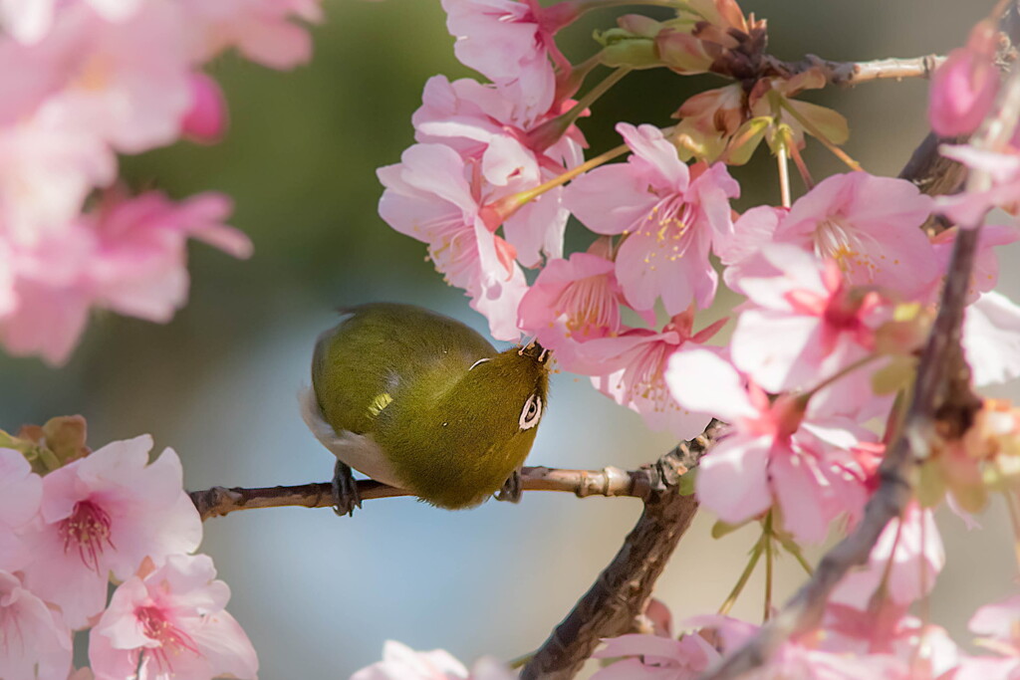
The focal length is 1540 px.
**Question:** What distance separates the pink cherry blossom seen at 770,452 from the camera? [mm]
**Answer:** About 264 mm

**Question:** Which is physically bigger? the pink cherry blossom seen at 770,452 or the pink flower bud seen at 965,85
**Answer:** The pink cherry blossom

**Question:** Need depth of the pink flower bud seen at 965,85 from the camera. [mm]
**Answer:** About 245 mm

